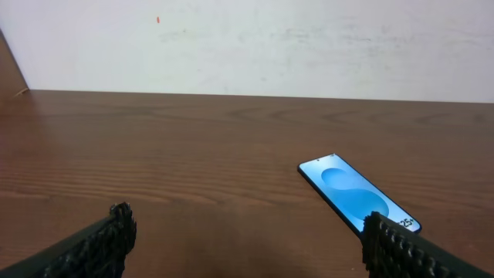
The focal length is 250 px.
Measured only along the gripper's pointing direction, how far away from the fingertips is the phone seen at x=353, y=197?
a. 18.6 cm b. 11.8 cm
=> a.
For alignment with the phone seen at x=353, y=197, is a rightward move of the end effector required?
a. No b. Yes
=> b.
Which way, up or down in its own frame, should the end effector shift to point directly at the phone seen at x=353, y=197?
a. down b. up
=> a.
